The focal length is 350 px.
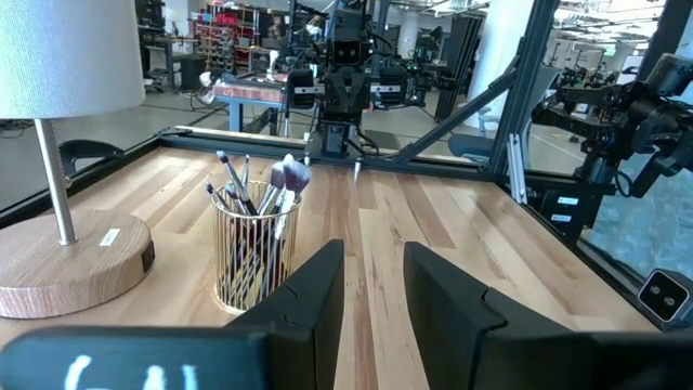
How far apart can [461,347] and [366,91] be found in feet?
1.732

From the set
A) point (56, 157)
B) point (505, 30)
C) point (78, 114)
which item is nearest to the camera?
point (78, 114)

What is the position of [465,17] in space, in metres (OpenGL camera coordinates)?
(1.043, 1.633, -3.138)

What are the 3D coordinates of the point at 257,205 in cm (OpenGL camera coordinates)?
(-9.1, -0.6, -34.8)

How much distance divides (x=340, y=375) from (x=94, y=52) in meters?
0.297

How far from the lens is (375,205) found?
58.8cm

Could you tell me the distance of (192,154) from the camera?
0.706m

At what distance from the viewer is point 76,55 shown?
0.232m

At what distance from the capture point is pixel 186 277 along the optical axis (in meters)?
0.361

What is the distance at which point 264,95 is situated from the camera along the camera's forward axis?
1.697 m

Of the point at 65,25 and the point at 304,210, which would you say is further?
the point at 304,210

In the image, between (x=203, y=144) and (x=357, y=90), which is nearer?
(x=357, y=90)

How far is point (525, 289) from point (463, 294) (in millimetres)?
398

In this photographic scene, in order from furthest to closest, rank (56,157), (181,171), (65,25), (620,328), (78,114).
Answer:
1. (181,171)
2. (620,328)
3. (56,157)
4. (78,114)
5. (65,25)

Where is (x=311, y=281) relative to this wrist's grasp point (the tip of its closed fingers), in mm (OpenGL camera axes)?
(-18, 2, 35)

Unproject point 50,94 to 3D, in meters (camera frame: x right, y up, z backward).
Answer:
(-0.197, 0.069, -0.228)

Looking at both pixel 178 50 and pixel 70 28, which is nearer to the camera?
pixel 70 28

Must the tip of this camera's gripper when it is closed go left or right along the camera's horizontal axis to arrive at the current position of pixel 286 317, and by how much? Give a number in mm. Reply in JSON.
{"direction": "left", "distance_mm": 21}

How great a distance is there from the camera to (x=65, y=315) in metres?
0.294

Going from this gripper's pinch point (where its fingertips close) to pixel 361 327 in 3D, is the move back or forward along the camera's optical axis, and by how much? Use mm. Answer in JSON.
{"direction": "forward", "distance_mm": 216}

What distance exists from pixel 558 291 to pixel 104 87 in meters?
0.497

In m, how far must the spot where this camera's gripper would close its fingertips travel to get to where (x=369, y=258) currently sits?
0.333

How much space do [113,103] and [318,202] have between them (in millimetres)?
342

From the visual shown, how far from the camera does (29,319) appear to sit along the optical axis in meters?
0.286

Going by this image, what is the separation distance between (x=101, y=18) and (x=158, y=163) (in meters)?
0.442

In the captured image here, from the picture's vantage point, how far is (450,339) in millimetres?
72

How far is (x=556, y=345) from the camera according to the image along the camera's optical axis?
43mm
